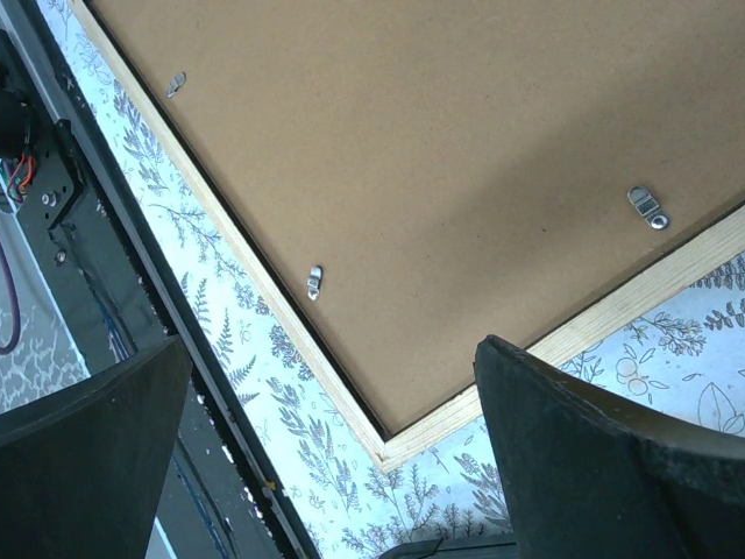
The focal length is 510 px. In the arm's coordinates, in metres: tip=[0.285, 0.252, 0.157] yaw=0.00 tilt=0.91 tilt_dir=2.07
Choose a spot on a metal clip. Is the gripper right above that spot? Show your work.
Metal clip: pixel (648, 209)
Where the gripper would land: (476, 291)
Error right in the picture ≈ 0.079 m
Error up in the picture ≈ 0.043 m
Picture right, in the arm's axes = (cos(yaw), sin(yaw)) = (cos(0.00), sin(0.00)) = (1.000, 0.000)
Picture up, in the arm's axes = (-sin(yaw), cos(yaw)) = (0.000, 1.000)
Move = error right · picture right + error up · picture up = 0.079 · (1.000, 0.000) + 0.043 · (0.000, 1.000) = (0.079, 0.043) m
Goal = tip + move = (0.285, 0.252) + (0.079, 0.043) = (0.364, 0.295) m
Length of the move = √(0.079² + 0.043²) = 0.090 m
Lined up (within 0.02 m)? 0.090 ≥ 0.02, so no
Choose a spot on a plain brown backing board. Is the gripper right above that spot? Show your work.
Plain brown backing board: pixel (425, 139)
Where the gripper would land: (476, 291)
Error right in the picture ≈ -0.031 m
Error up in the picture ≈ 0.085 m
Picture right, in the arm's axes = (cos(yaw), sin(yaw)) = (cos(0.00), sin(0.00)) = (1.000, 0.000)
Picture up, in the arm's axes = (-sin(yaw), cos(yaw)) = (0.000, 1.000)
Move = error right · picture right + error up · picture up = -0.031 · (1.000, 0.000) + 0.085 · (0.000, 1.000) = (-0.031, 0.085) m
Goal = tip + move = (0.285, 0.252) + (-0.031, 0.085) = (0.254, 0.337) m
Length of the move = √((-0.031)² + 0.085²) = 0.090 m
Lined up (within 0.02 m)? 0.090 ≥ 0.02, so no
